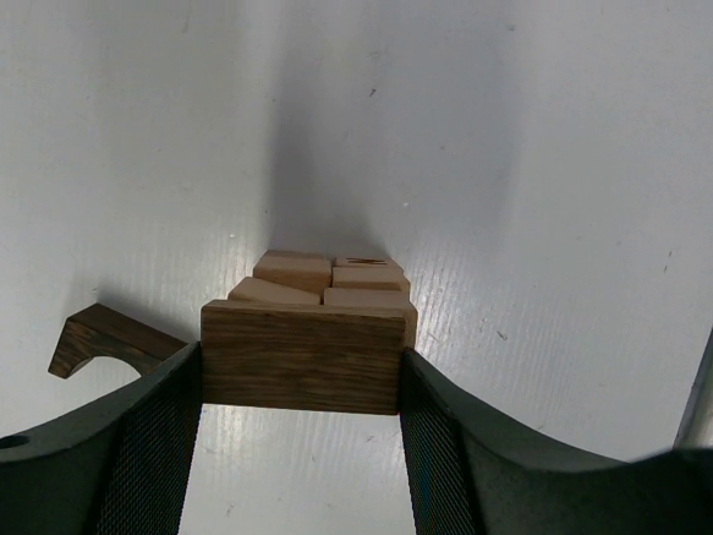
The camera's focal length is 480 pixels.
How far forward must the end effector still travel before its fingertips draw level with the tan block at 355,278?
4.2 centimetres
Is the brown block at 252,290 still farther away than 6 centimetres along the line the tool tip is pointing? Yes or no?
no
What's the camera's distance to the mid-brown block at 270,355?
14.0 centimetres
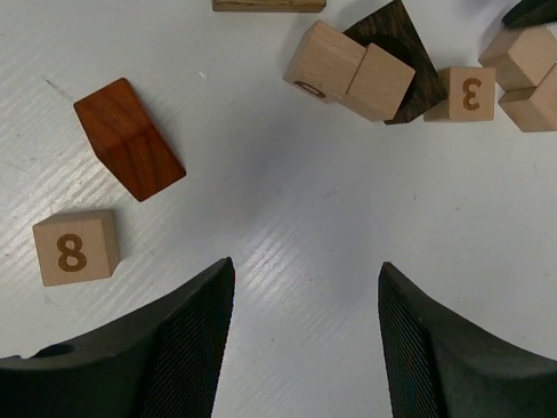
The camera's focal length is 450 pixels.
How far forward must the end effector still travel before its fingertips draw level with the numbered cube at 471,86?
13.6 centimetres
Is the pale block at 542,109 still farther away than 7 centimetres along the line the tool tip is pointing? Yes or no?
yes
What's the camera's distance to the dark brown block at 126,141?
20.6 centimetres
